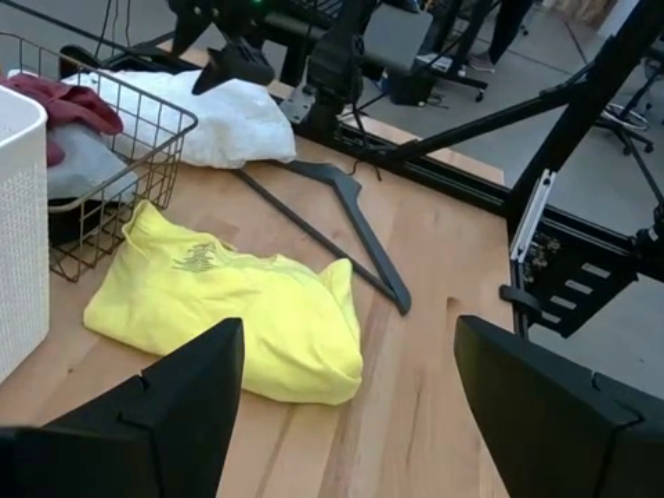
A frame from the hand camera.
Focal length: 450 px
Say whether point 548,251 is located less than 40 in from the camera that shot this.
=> Yes
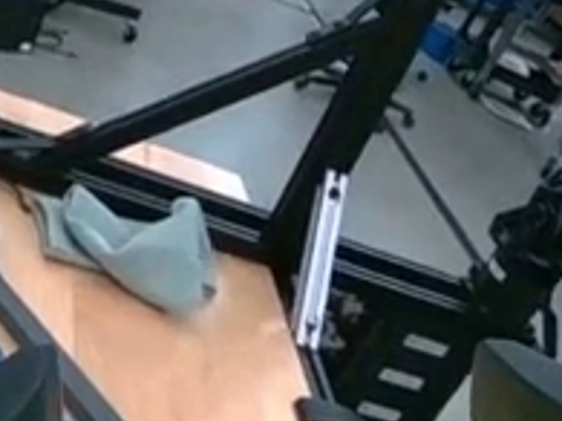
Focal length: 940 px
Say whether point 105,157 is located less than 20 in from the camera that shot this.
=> No
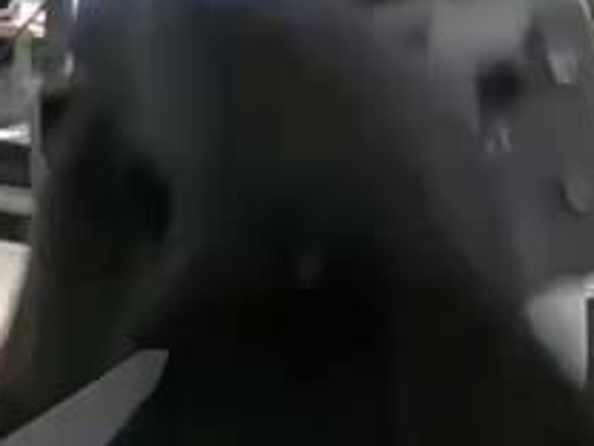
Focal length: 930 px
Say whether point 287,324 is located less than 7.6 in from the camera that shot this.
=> Yes
